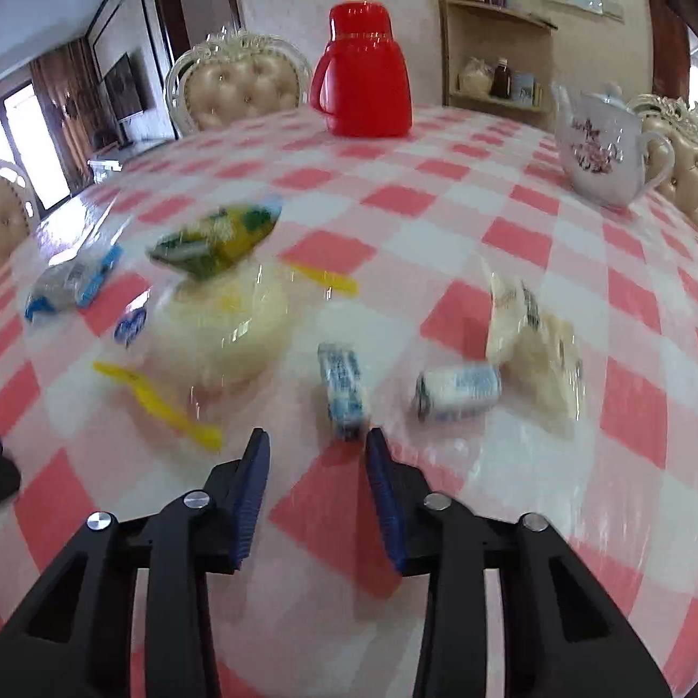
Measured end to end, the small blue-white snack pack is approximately 4 cm.
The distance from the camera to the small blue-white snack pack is 13 cm.
